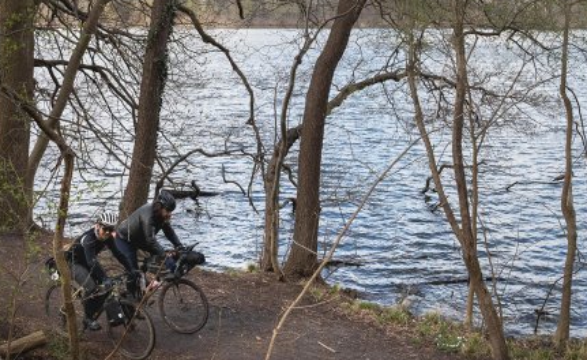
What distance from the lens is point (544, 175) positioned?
2979cm

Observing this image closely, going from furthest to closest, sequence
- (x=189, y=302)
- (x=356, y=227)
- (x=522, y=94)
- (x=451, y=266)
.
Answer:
(x=356, y=227)
(x=451, y=266)
(x=522, y=94)
(x=189, y=302)

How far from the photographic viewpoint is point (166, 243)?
21.8 meters

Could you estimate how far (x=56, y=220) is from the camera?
695 cm

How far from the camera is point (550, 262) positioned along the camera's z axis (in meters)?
21.5

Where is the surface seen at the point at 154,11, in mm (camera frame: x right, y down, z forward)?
(-2606, -3156, 15283)

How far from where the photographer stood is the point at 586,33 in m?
14.1

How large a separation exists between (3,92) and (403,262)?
15.3 m

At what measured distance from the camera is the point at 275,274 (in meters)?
15.4

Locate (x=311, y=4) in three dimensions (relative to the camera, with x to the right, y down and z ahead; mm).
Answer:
(322, -3185, 14883)

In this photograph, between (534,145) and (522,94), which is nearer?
(522,94)

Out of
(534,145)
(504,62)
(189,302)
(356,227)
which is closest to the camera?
(189,302)

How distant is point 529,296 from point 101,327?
11638 millimetres

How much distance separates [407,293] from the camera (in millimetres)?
18414

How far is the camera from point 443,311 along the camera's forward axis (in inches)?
694

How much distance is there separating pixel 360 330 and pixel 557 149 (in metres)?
25.3

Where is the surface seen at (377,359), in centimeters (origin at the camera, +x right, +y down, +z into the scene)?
(116, 246, 1130)

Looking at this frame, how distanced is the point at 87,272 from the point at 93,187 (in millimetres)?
3427

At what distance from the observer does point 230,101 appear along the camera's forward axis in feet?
145

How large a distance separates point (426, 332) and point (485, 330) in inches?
59.1

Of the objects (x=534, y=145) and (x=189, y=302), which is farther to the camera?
(x=534, y=145)

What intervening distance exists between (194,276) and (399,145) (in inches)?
871
